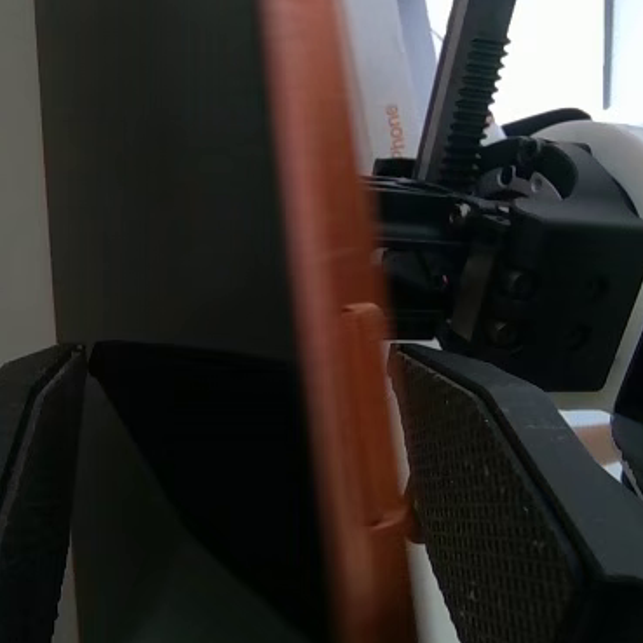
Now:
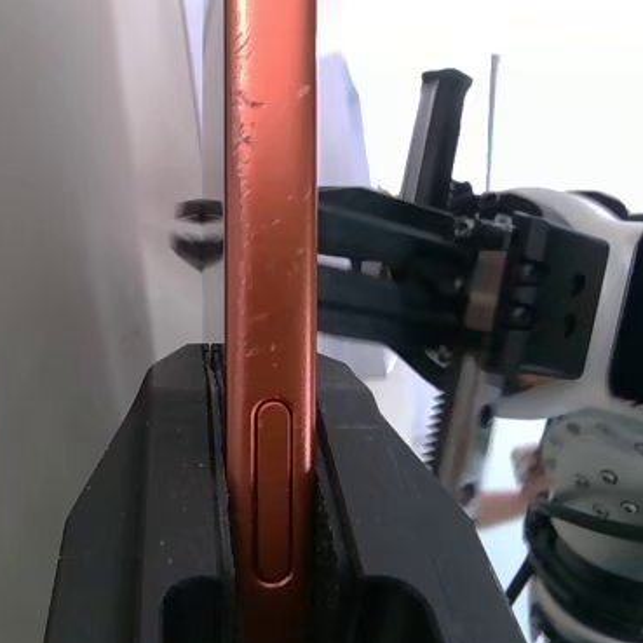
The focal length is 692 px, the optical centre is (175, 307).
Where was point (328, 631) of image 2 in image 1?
on the gripper
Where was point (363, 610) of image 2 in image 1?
on the gripper
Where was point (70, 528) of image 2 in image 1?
on the gripper
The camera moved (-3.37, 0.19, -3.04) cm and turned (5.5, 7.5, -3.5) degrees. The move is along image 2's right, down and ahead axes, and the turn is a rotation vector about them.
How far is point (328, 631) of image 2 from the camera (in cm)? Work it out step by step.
Same point in image 1: it moves with the camera, so can't triangulate
Estimated depth ~ 6.1 cm
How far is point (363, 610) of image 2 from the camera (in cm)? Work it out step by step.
Same point in image 1: it moves with the camera, so can't triangulate
Estimated depth ~ 5.7 cm
